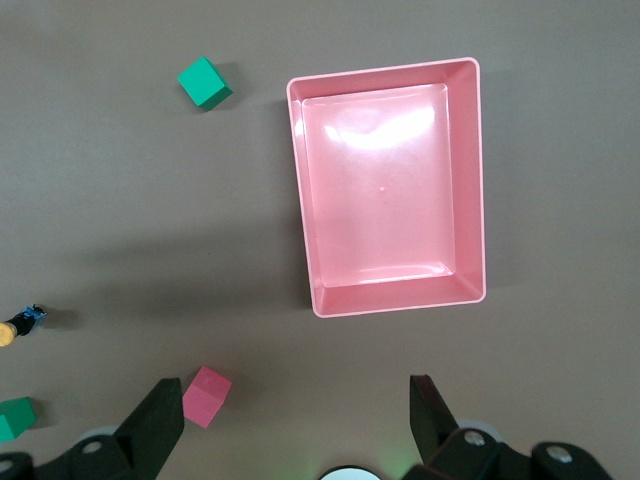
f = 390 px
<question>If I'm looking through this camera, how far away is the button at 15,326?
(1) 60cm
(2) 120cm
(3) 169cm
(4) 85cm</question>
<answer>(1)</answer>
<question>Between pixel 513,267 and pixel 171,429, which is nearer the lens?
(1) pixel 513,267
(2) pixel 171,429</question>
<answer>(2)</answer>
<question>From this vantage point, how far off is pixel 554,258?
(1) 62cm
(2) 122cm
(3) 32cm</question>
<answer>(1)</answer>
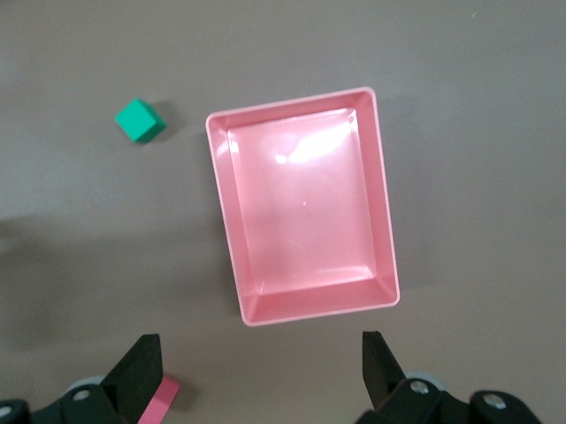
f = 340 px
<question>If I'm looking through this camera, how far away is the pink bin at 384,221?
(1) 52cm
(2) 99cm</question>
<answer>(1)</answer>
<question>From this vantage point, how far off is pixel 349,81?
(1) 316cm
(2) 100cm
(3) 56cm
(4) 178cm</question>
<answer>(3)</answer>
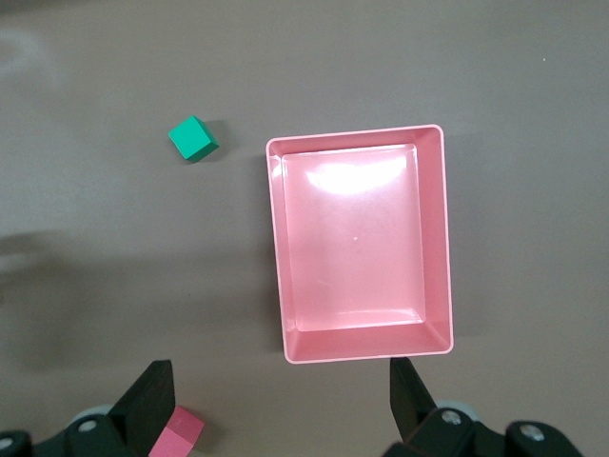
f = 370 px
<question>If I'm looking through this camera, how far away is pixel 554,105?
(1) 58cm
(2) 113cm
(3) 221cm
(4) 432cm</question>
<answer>(1)</answer>
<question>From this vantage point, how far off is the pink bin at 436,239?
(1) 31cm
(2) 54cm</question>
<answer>(2)</answer>
